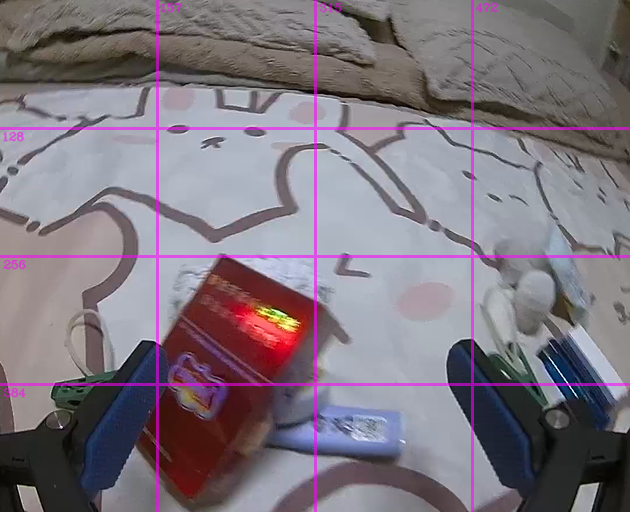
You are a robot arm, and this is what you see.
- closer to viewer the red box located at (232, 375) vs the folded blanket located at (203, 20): red box
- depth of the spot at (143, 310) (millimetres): 188
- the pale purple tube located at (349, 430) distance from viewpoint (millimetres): 145
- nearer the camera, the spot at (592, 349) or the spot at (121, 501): spot at (121, 501)
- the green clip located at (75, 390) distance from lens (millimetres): 130
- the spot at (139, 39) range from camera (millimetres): 437
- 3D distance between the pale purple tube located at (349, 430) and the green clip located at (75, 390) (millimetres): 127
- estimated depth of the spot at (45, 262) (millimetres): 194
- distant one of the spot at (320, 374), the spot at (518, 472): spot at (320, 374)
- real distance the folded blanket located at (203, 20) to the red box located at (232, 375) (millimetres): 566
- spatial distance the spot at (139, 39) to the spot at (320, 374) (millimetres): 557
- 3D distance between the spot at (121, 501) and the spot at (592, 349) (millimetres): 291
